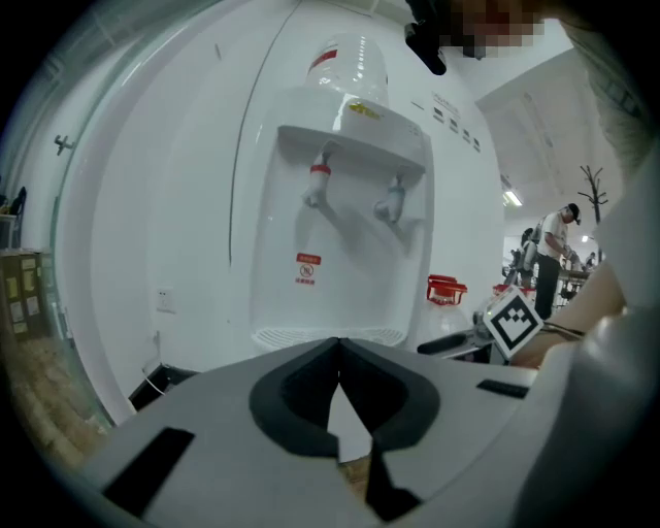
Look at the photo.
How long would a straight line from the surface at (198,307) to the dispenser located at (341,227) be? About 20.0 inches.
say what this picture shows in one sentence A fisheye view from a gripper facing a white water dispenser with a clear bottle on top, with people in the room behind.
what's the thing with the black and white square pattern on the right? A fiducial marker tag
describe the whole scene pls A gripper with dark fingertips points at a white water dispenser that has one red-marked tap and one grayish tap. Clear containers with red tops sit to its right, and a person with a blurred face leans in at the top right. Farther back in the bright white room, someone in a cap and light shirt is standing, and there's a glass panel and a wood-look floor on the left.
